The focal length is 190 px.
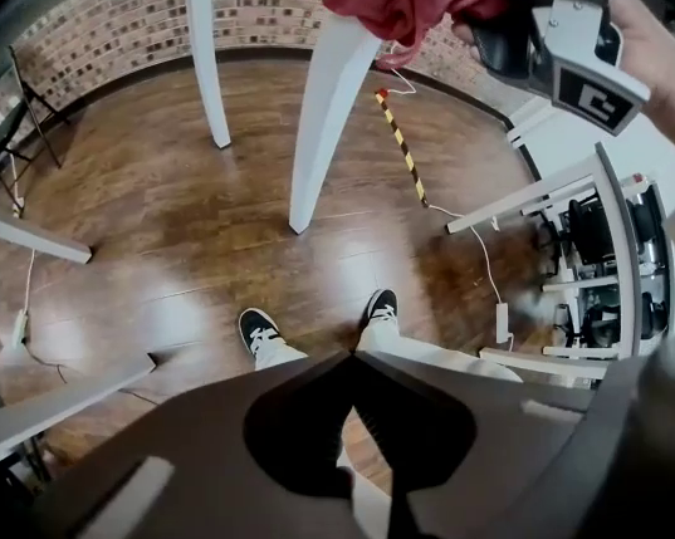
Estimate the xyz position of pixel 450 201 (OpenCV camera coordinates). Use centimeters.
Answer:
(63.5, -38.1, 92.7)

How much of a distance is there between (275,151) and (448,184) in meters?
0.945

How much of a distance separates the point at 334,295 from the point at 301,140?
20.01 inches

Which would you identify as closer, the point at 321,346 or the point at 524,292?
the point at 321,346

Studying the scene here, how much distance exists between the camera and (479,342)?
0.838 m

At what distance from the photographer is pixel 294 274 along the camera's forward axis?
25.72 inches

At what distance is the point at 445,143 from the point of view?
3.362ft

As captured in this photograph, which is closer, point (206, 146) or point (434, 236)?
point (206, 146)

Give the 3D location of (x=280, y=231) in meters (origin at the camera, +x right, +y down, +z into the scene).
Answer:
(-0.204, -0.135, 0.663)

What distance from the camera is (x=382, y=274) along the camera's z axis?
74.3cm

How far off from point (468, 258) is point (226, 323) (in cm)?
114.2

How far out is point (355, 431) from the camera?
60.6cm

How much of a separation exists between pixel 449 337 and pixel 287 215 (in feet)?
2.911

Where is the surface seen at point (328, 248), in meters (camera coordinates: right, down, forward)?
(-0.033, -0.080, 0.701)

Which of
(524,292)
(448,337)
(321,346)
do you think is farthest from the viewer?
(524,292)

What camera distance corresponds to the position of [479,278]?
2.959ft

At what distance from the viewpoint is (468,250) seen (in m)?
0.907

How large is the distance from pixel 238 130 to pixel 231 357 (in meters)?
0.911

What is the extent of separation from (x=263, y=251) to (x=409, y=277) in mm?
585

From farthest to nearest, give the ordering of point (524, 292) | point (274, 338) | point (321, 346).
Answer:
1. point (524, 292)
2. point (321, 346)
3. point (274, 338)

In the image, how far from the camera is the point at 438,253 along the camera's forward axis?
840 mm

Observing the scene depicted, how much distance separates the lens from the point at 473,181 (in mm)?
1037
